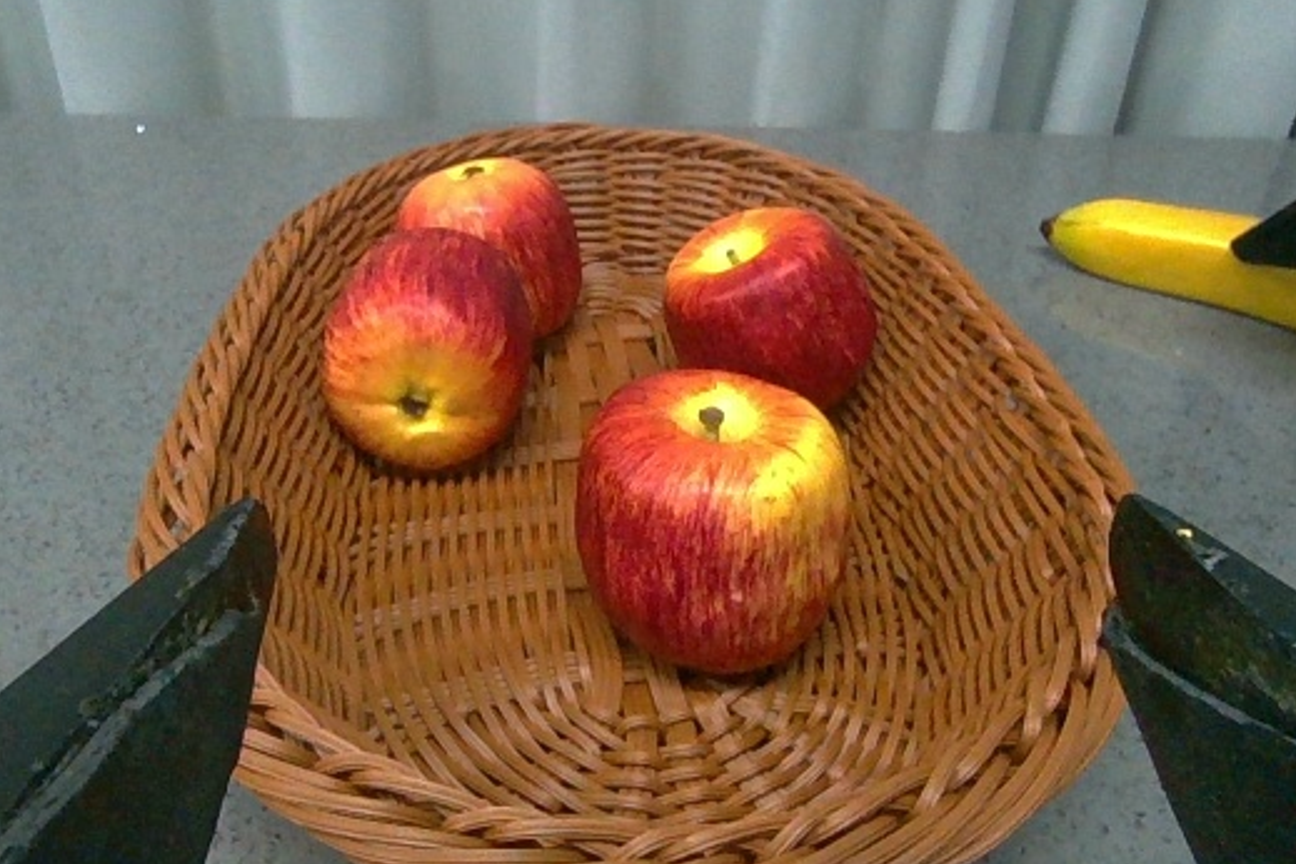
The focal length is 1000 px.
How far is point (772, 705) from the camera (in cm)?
24.3
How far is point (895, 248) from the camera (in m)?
0.360
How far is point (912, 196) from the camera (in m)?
0.560
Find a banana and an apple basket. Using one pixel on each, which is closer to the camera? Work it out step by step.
Banana: at (1149, 245), depth ≈ 45.2 cm
Apple basket: at (455, 725), depth ≈ 23.8 cm
Comparison: 23.8 < 45.2
Answer: apple basket
